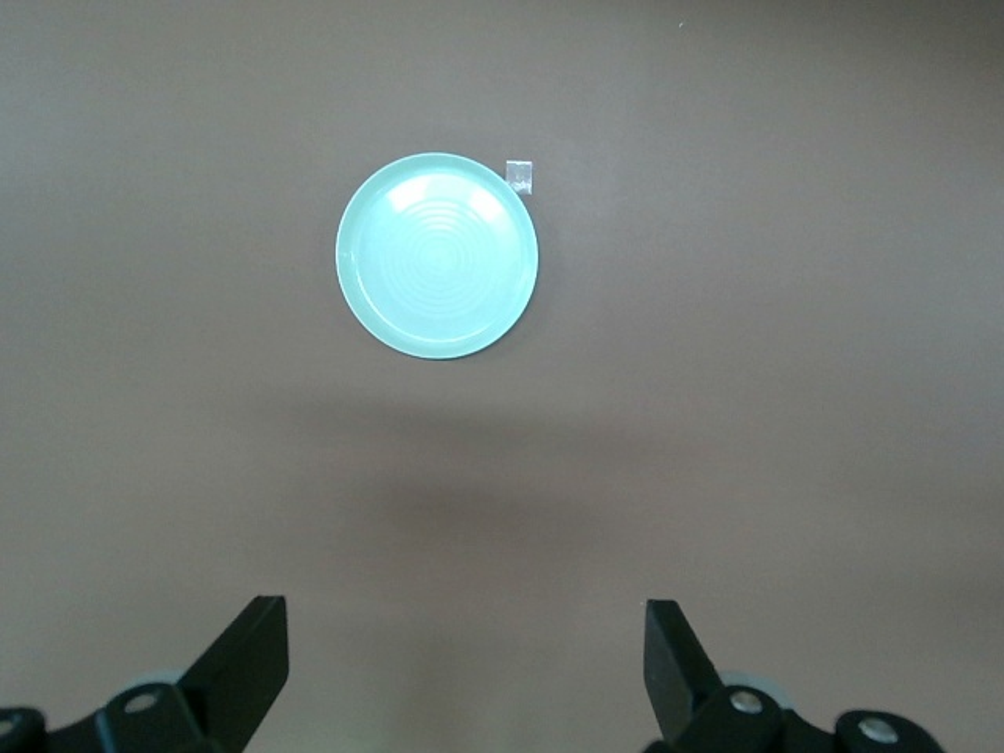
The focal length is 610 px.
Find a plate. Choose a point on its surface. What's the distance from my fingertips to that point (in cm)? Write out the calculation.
Where the fingertips would meet: pixel (468, 612), depth ≈ 16.4 cm
Plate: pixel (436, 239), depth ≈ 56.2 cm
Ahead = object depth − fingertip depth = 56.2 − 16.4 = 39.8 cm
Right of the fingertips ≈ -5.5 cm
Down from the fingertips ≈ -19.5 cm
Straight-line distance = √(ahead² + right² + down²) = √(39.8² + (-5.5)² + (-19.5)²) = 44.7 cm
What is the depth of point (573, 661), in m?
0.634
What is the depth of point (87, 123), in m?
0.549
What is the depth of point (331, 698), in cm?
64.2
